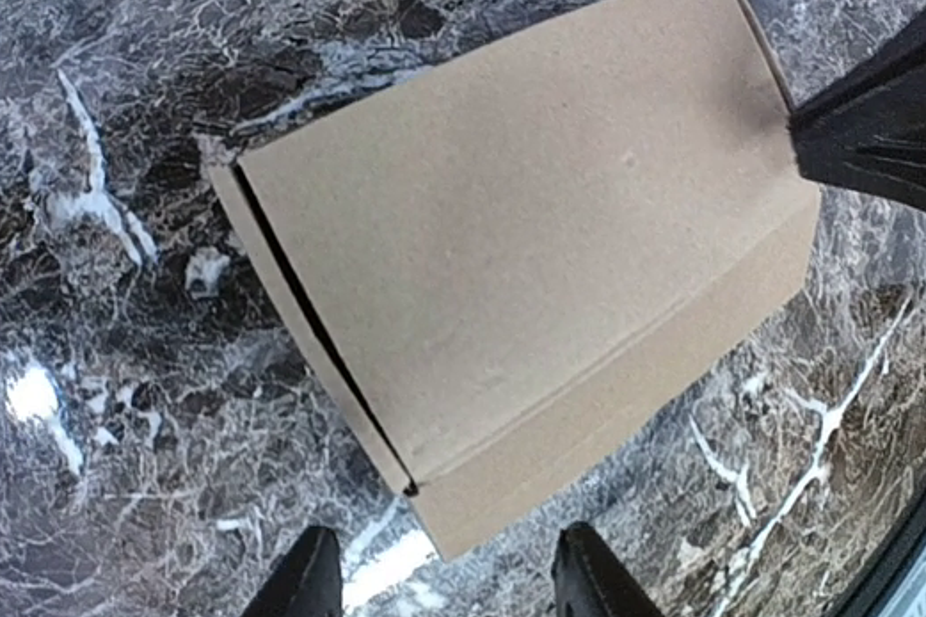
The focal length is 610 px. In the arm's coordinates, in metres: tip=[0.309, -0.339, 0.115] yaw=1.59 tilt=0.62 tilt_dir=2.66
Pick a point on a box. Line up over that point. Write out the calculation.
Box: at (514, 246)
Where the gripper would land: (390, 477)
Gap right in the image ≈ 0.033 m
Gap up in the image ≈ 0.055 m
Image right, in the arm's axes = (cos(yaw), sin(yaw)) = (cos(1.59), sin(1.59)) = (-0.019, 1.000)
Image up, in the arm's axes = (-sin(yaw), cos(yaw)) = (-1.000, -0.019)
Move = gap right × image right + gap up × image up = 0.033 × (-0.019, 1.000) + 0.055 × (-1.000, -0.019) = (-0.056, 0.032) m
Target = tip + move = (0.309, -0.339) + (-0.056, 0.032) = (0.253, -0.307) m
Distance to move = √((-0.056)² + 0.032²) = 0.064 m
Lined up already (within 0.02 m)? 0.064 ≥ 0.02, so no
